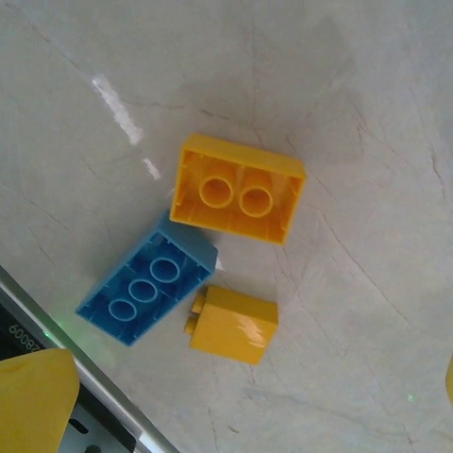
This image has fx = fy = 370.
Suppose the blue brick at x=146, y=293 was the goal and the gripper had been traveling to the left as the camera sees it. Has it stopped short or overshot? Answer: stopped short
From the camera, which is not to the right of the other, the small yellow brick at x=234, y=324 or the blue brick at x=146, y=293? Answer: the blue brick
